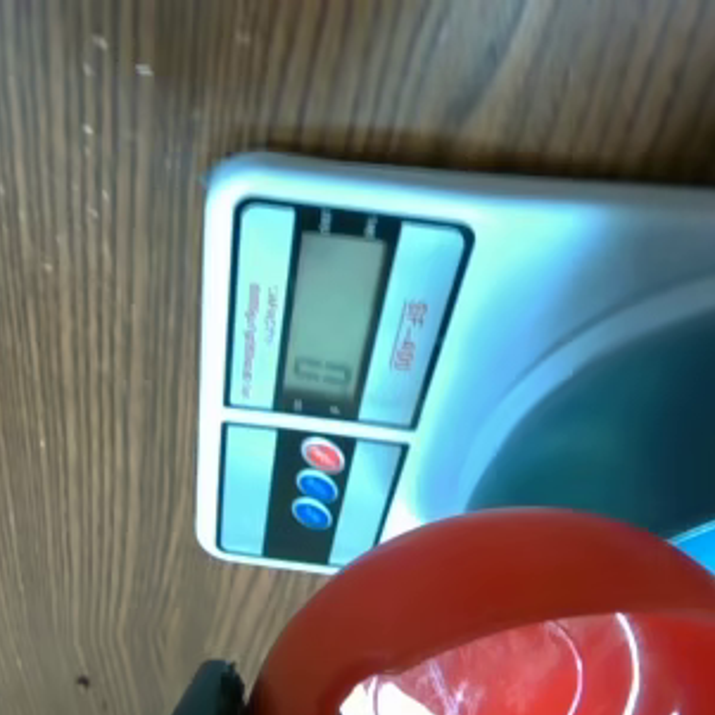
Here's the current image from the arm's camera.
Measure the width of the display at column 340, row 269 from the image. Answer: about 0.8 in
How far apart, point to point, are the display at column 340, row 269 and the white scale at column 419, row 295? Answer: about 0.8 in
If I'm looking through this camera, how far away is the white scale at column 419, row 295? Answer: about 7.5 in
